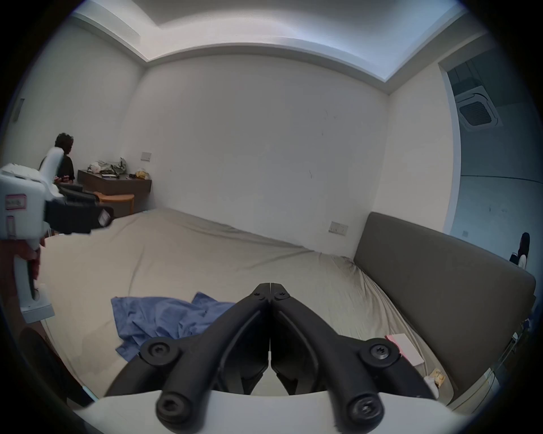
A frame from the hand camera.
Checking the point at (356, 319) against the point at (209, 101), the farther from the camera turns out to be the point at (209, 101).
Checking the point at (303, 101) against the point at (162, 293), the farther from the camera turns out to be the point at (303, 101).
Checking the point at (262, 245) against the point at (198, 197), the farther from the camera turns out to be the point at (198, 197).
